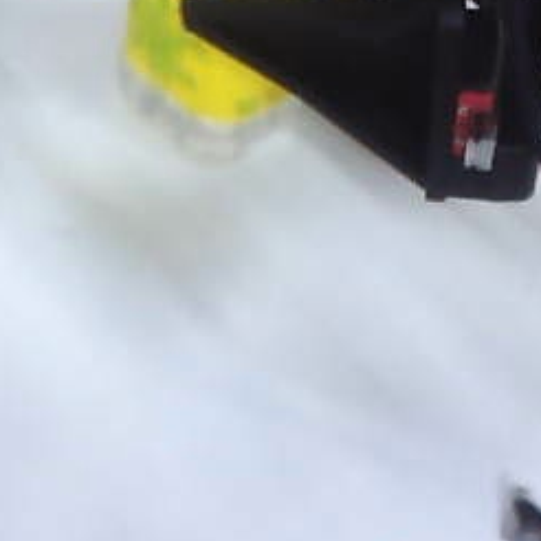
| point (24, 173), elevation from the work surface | 0.00 m |
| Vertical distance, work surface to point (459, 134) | 0.10 m |
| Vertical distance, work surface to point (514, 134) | 0.11 m |
